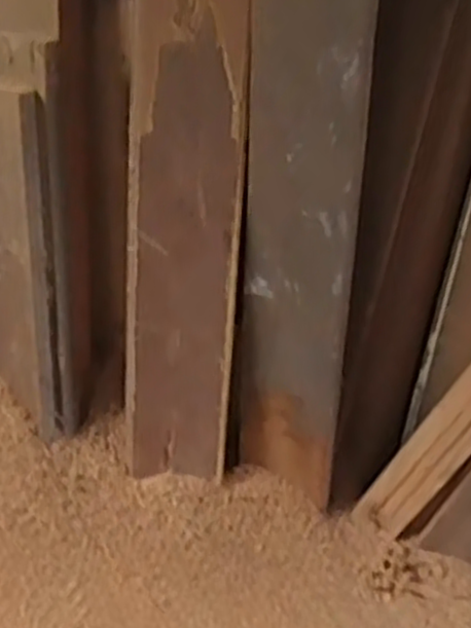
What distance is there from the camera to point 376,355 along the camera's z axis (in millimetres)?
1057

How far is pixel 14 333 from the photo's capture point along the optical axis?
1016mm

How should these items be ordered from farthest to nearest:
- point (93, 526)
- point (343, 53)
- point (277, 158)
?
point (93, 526) → point (277, 158) → point (343, 53)

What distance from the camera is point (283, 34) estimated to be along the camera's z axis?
80.7 cm

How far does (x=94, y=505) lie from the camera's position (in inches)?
43.07

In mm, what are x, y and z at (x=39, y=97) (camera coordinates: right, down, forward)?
(-214, -238, 888)

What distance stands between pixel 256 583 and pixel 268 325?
14.08 inches

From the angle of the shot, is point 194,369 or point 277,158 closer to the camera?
point 277,158

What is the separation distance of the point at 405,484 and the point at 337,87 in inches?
21.91

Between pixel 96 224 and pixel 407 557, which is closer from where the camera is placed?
pixel 96 224

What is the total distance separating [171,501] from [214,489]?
0.194ft

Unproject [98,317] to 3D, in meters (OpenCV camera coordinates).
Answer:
(-0.182, 0.003, 1.097)

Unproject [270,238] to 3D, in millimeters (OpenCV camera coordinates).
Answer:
(42, -88, 948)

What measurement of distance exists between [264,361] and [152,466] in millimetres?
207

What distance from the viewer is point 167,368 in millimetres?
1028

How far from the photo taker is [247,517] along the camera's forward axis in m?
1.12

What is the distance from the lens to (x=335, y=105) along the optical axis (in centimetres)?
83.2

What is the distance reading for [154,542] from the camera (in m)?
1.10

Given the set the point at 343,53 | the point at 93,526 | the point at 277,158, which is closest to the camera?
the point at 343,53

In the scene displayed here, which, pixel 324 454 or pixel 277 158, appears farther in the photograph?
pixel 324 454

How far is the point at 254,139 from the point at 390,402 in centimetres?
42.2

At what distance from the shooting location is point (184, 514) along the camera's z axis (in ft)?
3.60

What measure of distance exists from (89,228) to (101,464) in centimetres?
31.2
